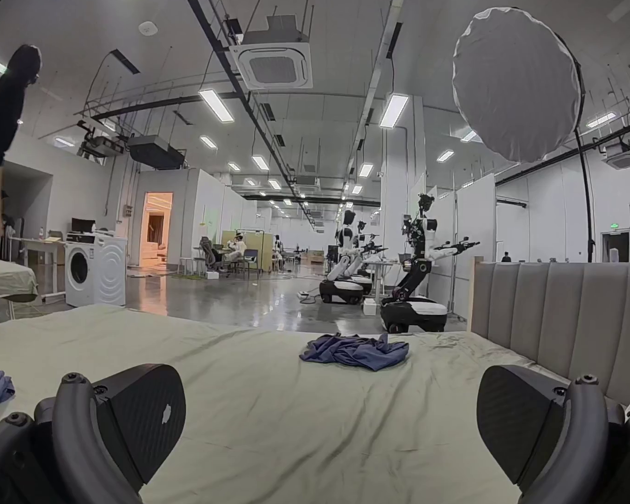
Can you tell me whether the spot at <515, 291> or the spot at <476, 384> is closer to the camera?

The spot at <476, 384>

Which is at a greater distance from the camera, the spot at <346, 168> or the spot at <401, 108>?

The spot at <346, 168>

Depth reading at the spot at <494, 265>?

3.2ft

